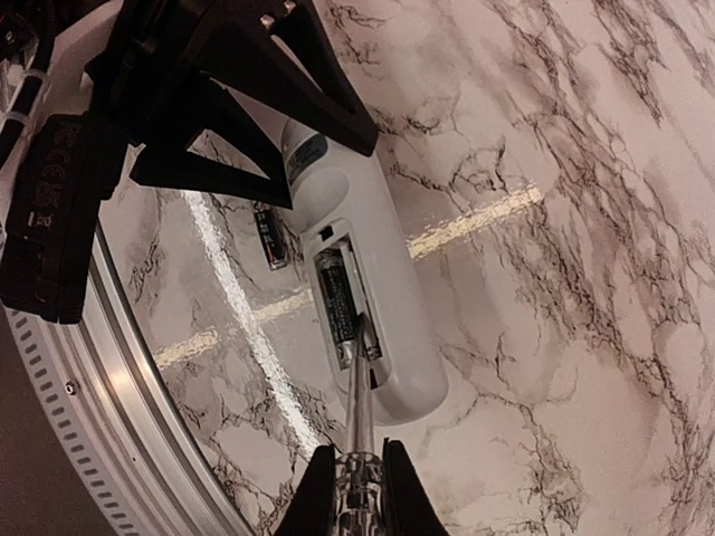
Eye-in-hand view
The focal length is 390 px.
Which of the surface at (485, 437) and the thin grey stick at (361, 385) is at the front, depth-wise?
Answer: the thin grey stick at (361, 385)
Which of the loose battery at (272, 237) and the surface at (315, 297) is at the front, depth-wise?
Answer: the surface at (315, 297)
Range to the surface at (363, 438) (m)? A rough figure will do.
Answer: Estimated at 0.09 m.
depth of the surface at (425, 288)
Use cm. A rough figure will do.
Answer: Looks like 21 cm.
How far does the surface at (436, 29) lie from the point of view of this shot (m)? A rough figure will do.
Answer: The depth is 0.21 m.
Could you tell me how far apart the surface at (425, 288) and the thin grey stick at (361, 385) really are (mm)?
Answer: About 110 mm, straight-line.
